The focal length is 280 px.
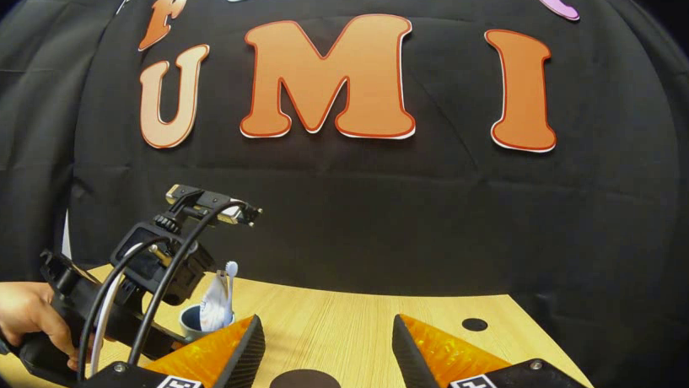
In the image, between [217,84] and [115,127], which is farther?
[115,127]

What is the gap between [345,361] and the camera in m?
0.346

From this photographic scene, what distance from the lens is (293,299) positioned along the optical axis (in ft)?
1.854

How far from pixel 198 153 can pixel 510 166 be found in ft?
2.429

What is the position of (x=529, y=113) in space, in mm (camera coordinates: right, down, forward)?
(388, -194, 450)

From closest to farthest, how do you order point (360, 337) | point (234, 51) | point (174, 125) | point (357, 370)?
point (357, 370)
point (360, 337)
point (234, 51)
point (174, 125)

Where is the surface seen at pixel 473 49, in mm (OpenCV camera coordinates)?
(275, -344, 447)

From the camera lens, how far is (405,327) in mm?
126

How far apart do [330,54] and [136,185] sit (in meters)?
0.765

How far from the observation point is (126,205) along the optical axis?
2.424 ft

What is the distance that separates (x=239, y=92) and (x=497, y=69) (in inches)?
22.76

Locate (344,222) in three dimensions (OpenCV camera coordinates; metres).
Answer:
(0.000, 0.070, 0.592)

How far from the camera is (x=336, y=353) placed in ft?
1.204

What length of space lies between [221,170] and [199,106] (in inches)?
8.14

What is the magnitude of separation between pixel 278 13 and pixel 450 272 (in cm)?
80.8

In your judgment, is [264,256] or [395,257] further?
[264,256]

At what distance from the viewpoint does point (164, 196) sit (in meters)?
0.697

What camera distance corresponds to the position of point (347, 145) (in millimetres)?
550

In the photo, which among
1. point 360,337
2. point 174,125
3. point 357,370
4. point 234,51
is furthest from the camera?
point 174,125

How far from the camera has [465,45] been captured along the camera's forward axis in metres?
0.449

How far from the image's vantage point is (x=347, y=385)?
0.286 metres

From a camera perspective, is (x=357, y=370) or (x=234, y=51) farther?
(x=234, y=51)

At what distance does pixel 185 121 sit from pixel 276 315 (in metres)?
0.595
